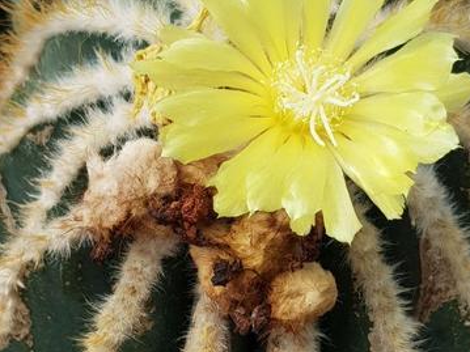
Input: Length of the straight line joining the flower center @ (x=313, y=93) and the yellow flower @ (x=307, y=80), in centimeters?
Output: roughly 0.5 cm
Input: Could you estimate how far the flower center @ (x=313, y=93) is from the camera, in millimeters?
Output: Close to 255 mm.
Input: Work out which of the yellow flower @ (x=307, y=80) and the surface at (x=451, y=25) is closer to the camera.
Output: It's the yellow flower @ (x=307, y=80).
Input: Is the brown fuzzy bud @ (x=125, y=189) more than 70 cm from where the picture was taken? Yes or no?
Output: No
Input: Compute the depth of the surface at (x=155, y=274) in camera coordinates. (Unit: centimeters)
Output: Around 27.2 cm.
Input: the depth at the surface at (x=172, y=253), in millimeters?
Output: I'd say 273 mm.
